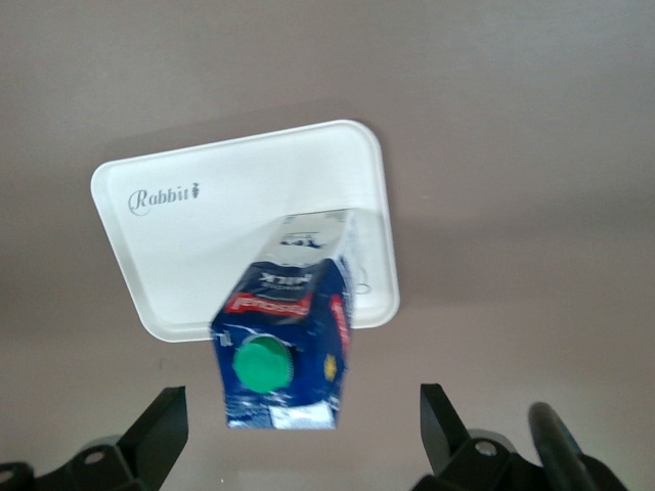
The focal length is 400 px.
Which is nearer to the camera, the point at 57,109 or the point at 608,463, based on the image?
the point at 57,109

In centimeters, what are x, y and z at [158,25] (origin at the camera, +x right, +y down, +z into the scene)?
(-15.8, -20.4, 36.0)

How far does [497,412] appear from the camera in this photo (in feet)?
1.528

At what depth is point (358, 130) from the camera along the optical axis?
36.4 centimetres

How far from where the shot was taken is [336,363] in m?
0.251

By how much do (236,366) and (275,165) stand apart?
0.725ft

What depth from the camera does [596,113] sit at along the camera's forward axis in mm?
338

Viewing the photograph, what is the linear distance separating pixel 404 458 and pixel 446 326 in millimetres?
206

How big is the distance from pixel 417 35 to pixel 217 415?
1.651 feet

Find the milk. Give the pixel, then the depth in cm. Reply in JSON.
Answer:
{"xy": [292, 338], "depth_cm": 22.2}

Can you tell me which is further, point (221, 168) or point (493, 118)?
point (221, 168)

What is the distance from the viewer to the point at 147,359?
0.507 metres

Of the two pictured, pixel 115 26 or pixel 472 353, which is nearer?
pixel 115 26

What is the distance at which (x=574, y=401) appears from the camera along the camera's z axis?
447 mm

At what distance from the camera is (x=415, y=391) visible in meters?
0.471

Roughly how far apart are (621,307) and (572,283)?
0.188ft

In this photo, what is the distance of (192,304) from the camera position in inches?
18.18

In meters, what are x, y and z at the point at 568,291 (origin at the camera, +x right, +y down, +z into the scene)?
(0.242, 0.045, 0.400)
